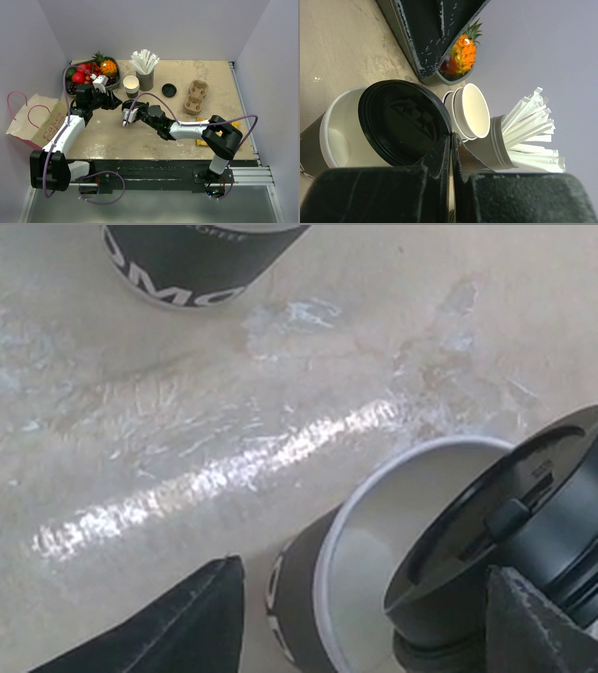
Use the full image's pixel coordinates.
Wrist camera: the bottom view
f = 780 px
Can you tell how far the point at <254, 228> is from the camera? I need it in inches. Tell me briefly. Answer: The depth is 9.1 in.
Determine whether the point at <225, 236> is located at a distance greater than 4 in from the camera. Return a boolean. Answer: true
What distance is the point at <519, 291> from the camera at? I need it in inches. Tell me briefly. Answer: About 15.0 in from the camera.
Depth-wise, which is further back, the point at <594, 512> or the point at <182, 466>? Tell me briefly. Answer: The point at <182, 466> is farther.
